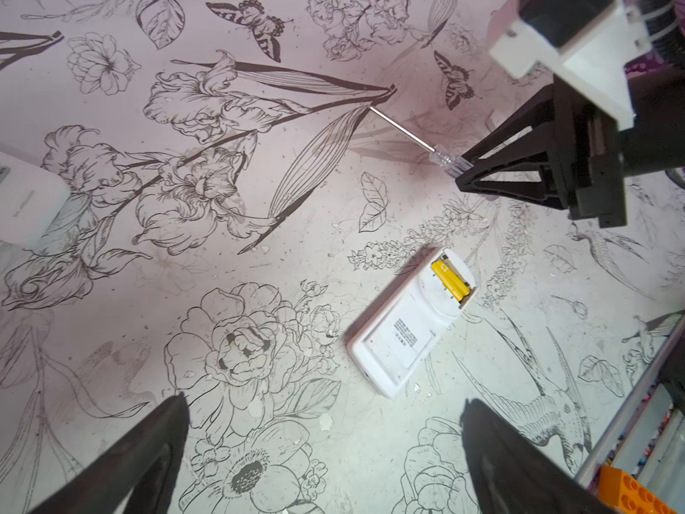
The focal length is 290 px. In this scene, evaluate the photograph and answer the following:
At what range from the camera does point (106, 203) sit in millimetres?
221

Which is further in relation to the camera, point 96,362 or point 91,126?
point 91,126

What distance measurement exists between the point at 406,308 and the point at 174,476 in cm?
21.1

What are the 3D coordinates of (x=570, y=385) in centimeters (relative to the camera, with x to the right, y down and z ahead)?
(24.2, 12.8, 32.9)

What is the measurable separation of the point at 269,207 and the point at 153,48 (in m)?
0.189

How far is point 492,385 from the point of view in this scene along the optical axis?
0.297 meters

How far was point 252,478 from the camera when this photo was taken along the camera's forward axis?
0.686ft

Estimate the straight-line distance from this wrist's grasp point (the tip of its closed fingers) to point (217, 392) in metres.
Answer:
0.156

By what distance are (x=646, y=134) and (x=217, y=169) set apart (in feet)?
0.997

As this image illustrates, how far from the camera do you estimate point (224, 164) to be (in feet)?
0.860

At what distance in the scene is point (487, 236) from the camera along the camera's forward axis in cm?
34.7

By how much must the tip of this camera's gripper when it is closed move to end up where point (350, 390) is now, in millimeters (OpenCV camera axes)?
(13, 57, 154)

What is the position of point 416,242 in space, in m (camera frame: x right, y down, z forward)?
(0.077, -0.015, 0.312)

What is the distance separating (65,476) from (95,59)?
314mm

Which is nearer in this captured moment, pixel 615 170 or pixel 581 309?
pixel 615 170

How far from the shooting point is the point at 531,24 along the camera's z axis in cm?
15.0

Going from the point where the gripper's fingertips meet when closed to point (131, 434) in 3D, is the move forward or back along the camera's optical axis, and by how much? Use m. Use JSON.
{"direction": "back", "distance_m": 0.020}

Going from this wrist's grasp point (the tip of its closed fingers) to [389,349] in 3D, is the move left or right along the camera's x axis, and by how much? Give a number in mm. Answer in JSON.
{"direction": "right", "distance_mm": 46}

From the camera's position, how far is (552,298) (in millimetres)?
354

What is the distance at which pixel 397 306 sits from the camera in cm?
26.6

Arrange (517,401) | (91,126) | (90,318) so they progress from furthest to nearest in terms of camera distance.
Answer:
(517,401) → (91,126) → (90,318)

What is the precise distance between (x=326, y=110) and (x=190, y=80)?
13.9 centimetres

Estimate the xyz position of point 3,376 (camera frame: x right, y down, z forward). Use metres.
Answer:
(-0.222, 0.073, 0.175)

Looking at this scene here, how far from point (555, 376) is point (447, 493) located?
16.8 cm

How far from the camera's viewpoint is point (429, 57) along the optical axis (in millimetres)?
397

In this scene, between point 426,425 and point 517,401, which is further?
point 517,401

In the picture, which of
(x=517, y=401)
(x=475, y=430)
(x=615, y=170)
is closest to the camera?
(x=475, y=430)
